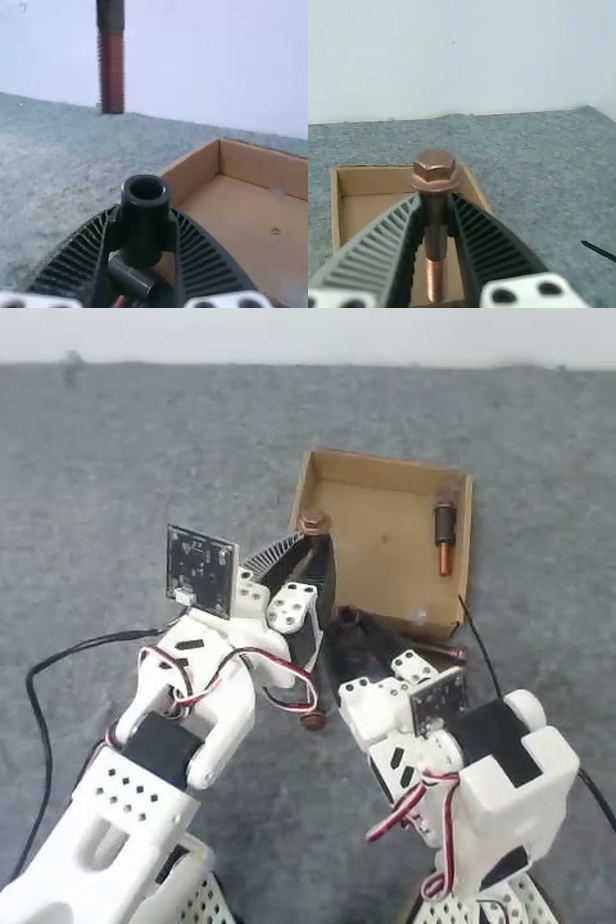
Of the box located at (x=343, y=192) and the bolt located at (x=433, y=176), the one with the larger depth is the box.
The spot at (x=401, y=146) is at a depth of 413 mm.
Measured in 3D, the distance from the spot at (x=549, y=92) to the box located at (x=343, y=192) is 449 mm.
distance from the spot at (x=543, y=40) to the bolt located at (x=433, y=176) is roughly 471 mm
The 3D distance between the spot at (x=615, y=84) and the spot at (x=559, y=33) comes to 227 mm.
